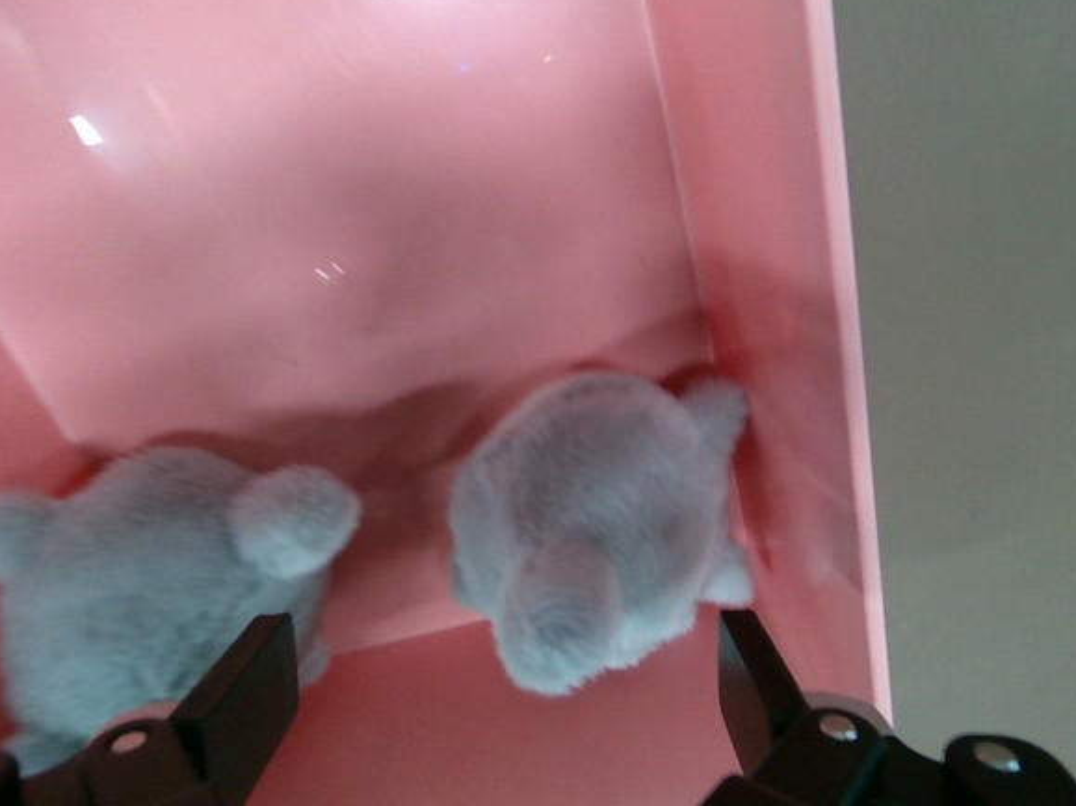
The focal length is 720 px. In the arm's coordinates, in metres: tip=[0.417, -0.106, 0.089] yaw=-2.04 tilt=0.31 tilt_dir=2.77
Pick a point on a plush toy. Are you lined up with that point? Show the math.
Plush toy: at (590, 507)
Going straight down, the gripper lands at: (509, 516)
Error right in the image ≈ 0.022 m
Error up in the image ≈ 0.005 m
Image right, in the arm's axes = (cos(yaw), sin(yaw)) = (cos(-2.04), sin(-2.04)) = (-0.452, -0.892)
Image up, in the arm's axes = (-sin(yaw), cos(yaw)) = (0.892, -0.452)
Move = error right × image right + error up × image up = 0.022 × (-0.452, -0.892) + 0.005 × (0.892, -0.452) = (-0.005, -0.022) m
Target = tip + move = (0.417, -0.106) + (-0.005, -0.022) = (0.412, -0.128) m
Length of the move = √((-0.005)² + (-0.022)²) = 0.023 m
Lined up (within 0.02 m)? 0.023 ≥ 0.02, so no
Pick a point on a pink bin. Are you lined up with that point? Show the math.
Pink bin: at (316, 182)
Going straight down, the gripper lands at: (509, 516)
Error right in the image ≈ -0.055 m
Error up in the image ≈ 0.083 m
Image right, in the arm's axes = (cos(yaw), sin(yaw)) = (cos(-2.04), sin(-2.04)) = (-0.452, -0.892)
Image up, in the arm's axes = (-sin(yaw), cos(yaw)) = (0.892, -0.452)
Move = error right × image right + error up × image up = -0.055 × (-0.452, -0.892) + 0.083 × (0.892, -0.452) = (0.099, 0.012) m
Target = tip + move = (0.417, -0.106) + (0.099, 0.012) = (0.516, -0.094) m
Length of the move = √(0.099² + 0.012²) = 0.100 m
Lined up (within 0.02 m)? 0.100 ≥ 0.02, so no
